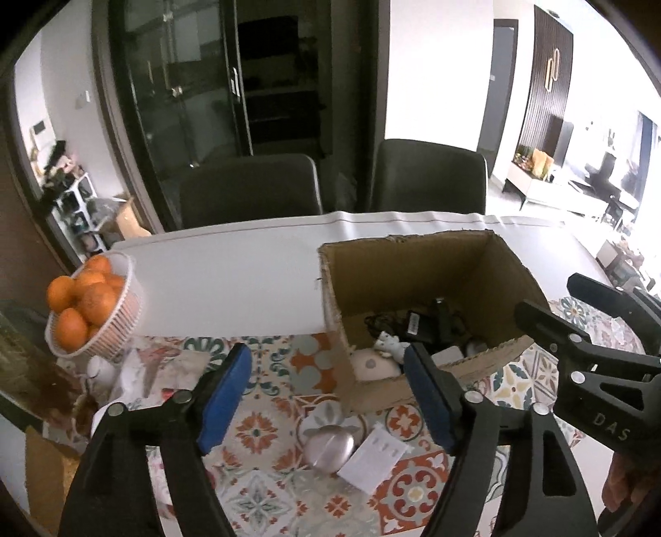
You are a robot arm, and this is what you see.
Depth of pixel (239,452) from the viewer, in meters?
I'd estimate 0.247m.
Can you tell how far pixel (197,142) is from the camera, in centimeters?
Pixel (197,142) sits about 116.5cm away.
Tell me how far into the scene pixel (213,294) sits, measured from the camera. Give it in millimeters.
The camera is 413mm from pixel (213,294).
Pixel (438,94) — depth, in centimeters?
Looks like 95.6cm.
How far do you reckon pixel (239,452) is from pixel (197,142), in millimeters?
Looks like 1510mm.
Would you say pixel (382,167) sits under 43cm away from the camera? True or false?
false
